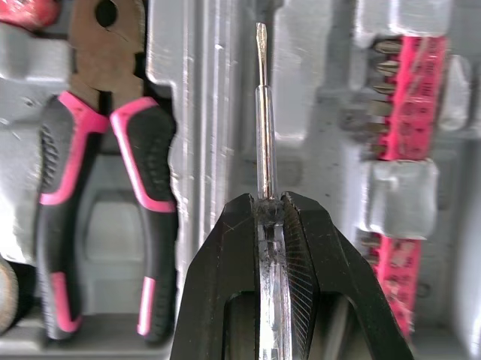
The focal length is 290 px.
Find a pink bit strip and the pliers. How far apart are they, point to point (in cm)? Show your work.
Pink bit strip: pixel (89, 121), depth: about 10.7 cm
Pliers: pixel (74, 127), depth: about 10.6 cm
Difference in the image plane: about 0.5 cm
Depth difference = 10.7 - 10.6 = 0.1 cm
Distance = sqrt(difference in the image plane^2 + depth difference^2) = sqrt(0.5^2 + 0.1^2) = 0.5 cm
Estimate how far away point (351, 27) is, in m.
0.114
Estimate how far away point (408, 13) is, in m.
0.106
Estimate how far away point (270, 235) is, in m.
0.096
